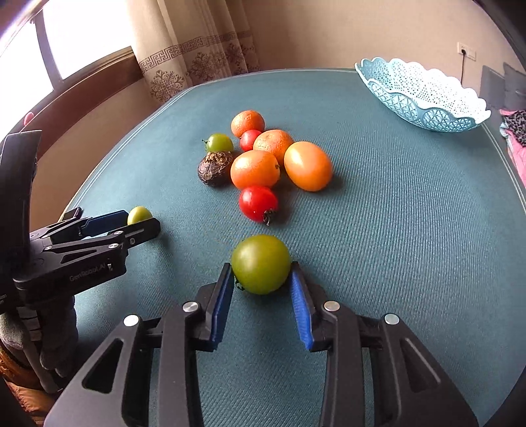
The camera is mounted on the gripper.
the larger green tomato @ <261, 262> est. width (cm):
3.3
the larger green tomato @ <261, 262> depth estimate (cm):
10.2
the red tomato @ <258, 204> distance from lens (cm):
14.1
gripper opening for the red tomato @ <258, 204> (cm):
2.9
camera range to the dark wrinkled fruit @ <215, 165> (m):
0.182
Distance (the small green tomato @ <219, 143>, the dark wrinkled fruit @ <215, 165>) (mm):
39
